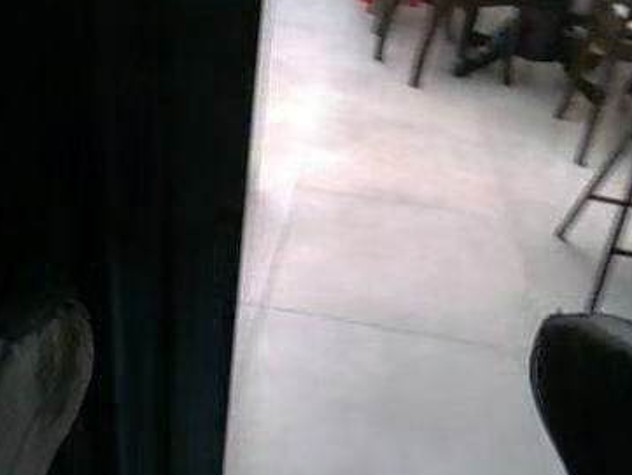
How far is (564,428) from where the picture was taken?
3.75 inches

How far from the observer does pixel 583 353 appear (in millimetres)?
90

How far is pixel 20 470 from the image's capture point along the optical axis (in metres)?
0.076

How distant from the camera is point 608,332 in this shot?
87 millimetres
